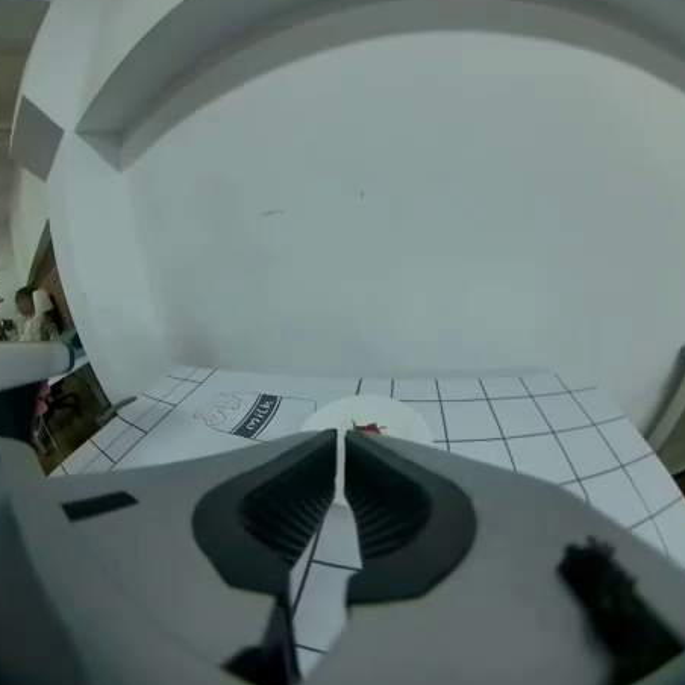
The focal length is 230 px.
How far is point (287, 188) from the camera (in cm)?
37.9
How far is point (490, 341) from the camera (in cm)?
37.8
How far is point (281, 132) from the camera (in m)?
0.340
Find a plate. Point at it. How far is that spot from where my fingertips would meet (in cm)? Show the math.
Where the fingertips would meet: pixel (329, 423), depth ≈ 10.7 cm
Plate: pixel (405, 419), depth ≈ 25.6 cm
Forward = object depth - fingertip depth = 25.6 - 10.7 = 14.9 cm
Right of the fingertips ≈ 8.1 cm
Down from the fingertips ≈ 7.1 cm
Total distance = sqrt(forward^2 + right^2 + down^2) = sqrt(14.9^2 + 8.1^2 + 7.1^2) = 18.4 cm
